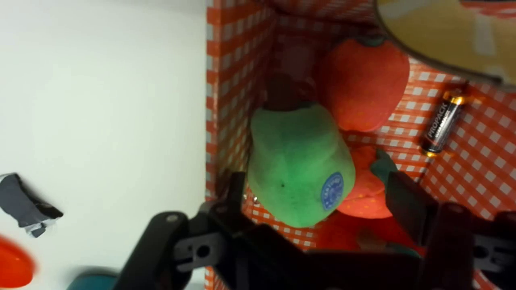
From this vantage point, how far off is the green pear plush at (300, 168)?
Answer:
14.9 centimeters
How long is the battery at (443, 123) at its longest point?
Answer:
4.8 centimeters
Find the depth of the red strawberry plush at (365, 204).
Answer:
19.1 centimeters
